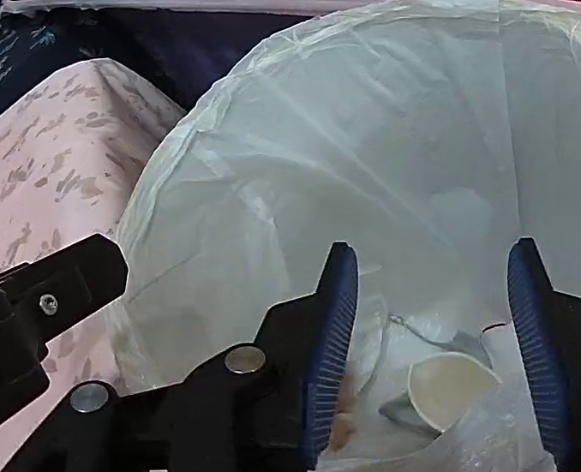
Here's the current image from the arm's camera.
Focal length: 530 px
Say the depth of pixel (108,413). Give it in cm. Reply in plain English. 7.9 centimeters from the camera.
Say the depth of pixel (525,420). Give it in cm. Reply in plain English. 11.8 centimeters from the camera.
Say the depth of pixel (392,232). Give it in cm. Reply in plain English. 37.7 centimeters from the camera.
